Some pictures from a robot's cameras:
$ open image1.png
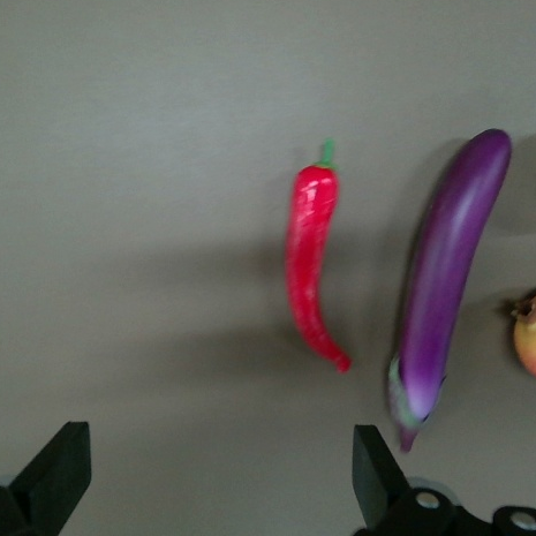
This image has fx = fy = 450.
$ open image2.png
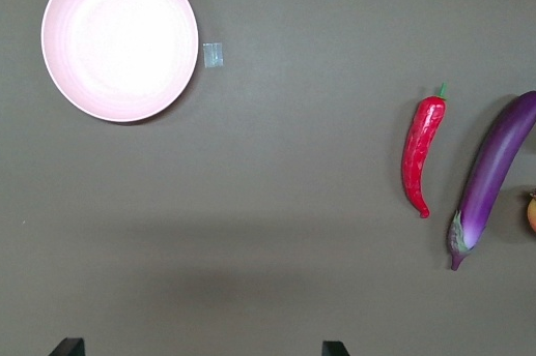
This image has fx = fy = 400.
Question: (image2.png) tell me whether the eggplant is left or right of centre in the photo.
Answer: right

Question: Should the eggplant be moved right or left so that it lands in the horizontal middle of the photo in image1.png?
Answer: left

